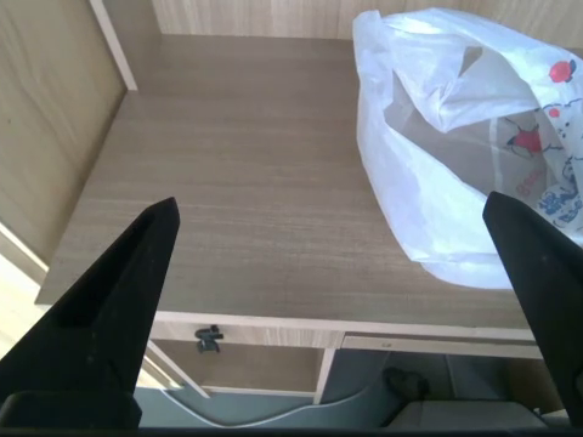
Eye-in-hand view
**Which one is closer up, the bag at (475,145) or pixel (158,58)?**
The bag at (475,145).

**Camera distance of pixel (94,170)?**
49.6 cm.

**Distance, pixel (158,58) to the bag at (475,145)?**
47.5 cm.

